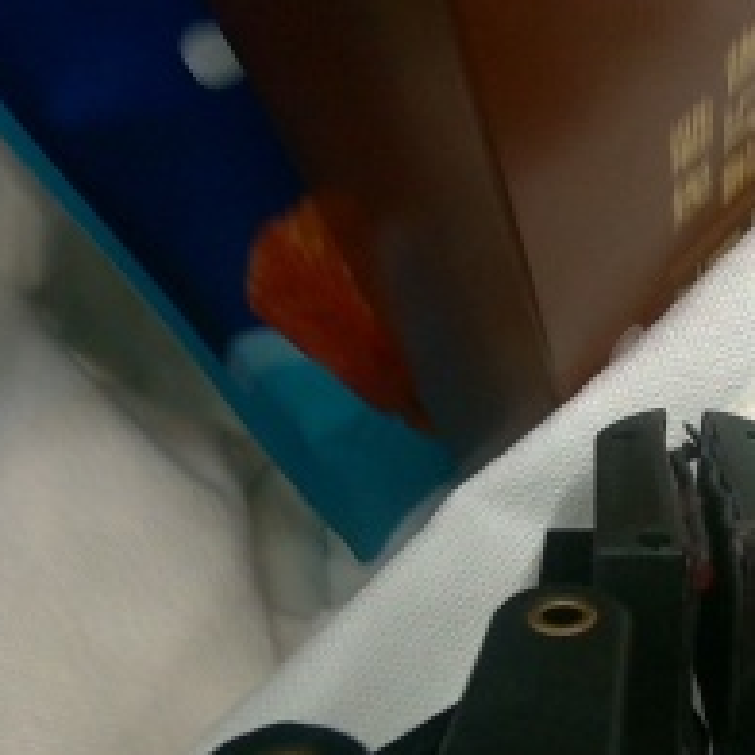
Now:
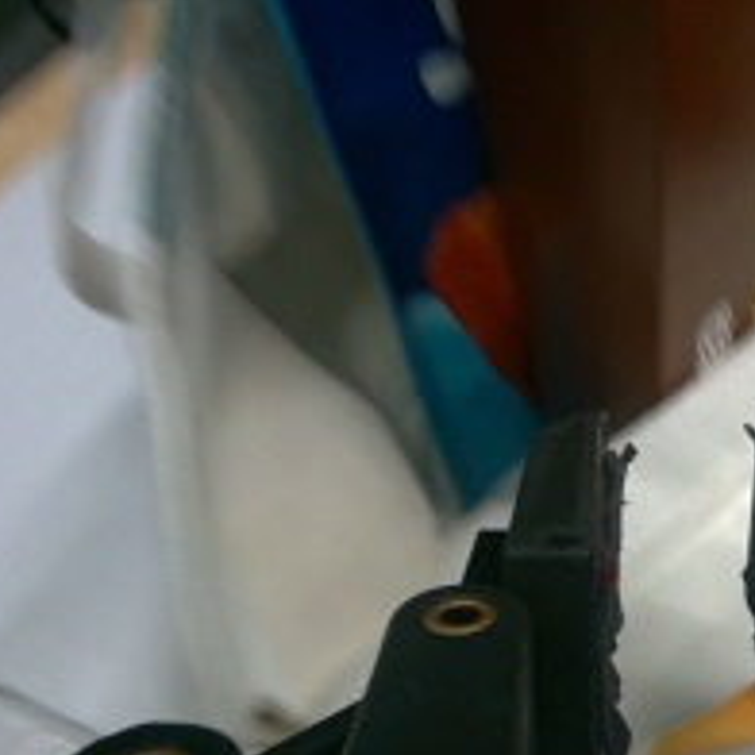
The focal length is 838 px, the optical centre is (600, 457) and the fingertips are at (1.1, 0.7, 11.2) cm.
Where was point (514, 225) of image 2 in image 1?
[343, 232]
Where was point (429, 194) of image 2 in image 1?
[222, 205]
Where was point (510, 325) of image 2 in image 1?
[374, 350]
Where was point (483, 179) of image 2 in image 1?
[299, 186]
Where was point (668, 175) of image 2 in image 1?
[514, 170]
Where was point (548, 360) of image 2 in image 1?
[428, 381]
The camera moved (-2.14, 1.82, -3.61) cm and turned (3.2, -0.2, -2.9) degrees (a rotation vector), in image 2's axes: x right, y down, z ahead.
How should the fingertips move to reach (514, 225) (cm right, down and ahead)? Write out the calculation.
Match in image 1: (343, 232)
Lens distortion: small
With the camera's turn undone = (343, 232) rotated by (-3.2, 0.2, 2.9) degrees = (360, 269)
Shift in x = 360 - 514 = -154 px
Pixels from centre = 360 - 600 = -240 px
Depth = (focal length * move right - pixels from centre * move ahead) / shift = (838 * (-2.14) - (-240) * (-3.61)) / (-154) = (-1793.32 - 866.4) / (-154) = -2659.72 / (-154) = 17.3 cm
Right of the camera = (x - centre x) * depth / focal length = (514 - 600) * 17.3 / 838 = -1.8 cm
Down from the camera = (y - centre y) * depth / focal length = (225 - 457) * 17.3 / 838 = -4.8 cm
Offset = (right, down, depth) - fingertips = (-1.8, -4.8, 17.3) - (1.1, 0.7, 11.2) = (-2.9, -5.5, 6.1) cm
Is that point where the fingertips would close? no
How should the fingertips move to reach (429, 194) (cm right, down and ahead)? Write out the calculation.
Match in image 1: (222, 205)
Lens distortion: small
With the camera's turn undone = (222, 205) rotated by (-3.2, 0.2, 2.9) degrees = (243, 237)
Shift in x = 243 - 429 = -186 px
Pixels from centre = 243 - 600 = -357 px
Depth = (focal length * move right - pixels from centre * move ahead) / shift = (838 * (-2.14) - (-357) * (-3.61)) / (-186) = (-1793.32 - 1288.77) / (-186) = -3082.09 / (-186) = 16.6 cm
Right of the camera = (x - centre x) * depth / focal length = (429 - 600) * 16.6 / 838 = -3.4 cm
Down from the camera = (y - centre y) * depth / focal length = (194 - 457) * 16.6 / 838 = -5.2 cm
Offset = (right, down, depth) - fingertips = (-3.4, -5.2, 16.6) - (1.1, 0.7, 11.2) = (-4.5, -5.9, 5.4) cm
Is that point where the fingertips would close? no
